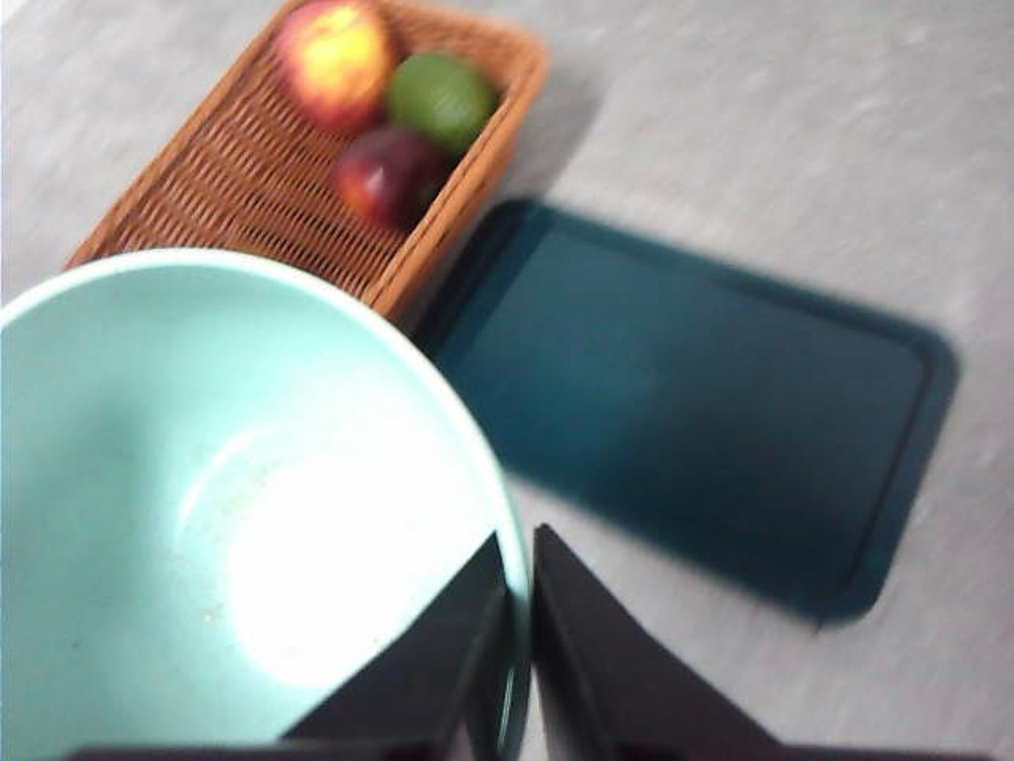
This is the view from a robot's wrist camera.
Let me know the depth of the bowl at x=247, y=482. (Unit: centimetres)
I'd say 16.2 cm.
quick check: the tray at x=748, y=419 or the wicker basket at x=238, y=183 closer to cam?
The tray is in front.
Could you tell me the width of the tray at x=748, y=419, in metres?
0.154 m wide.
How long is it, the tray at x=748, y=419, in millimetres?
Roughly 267 mm at its longest.
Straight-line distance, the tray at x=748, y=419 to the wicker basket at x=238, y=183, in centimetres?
Approximately 34.5 cm.
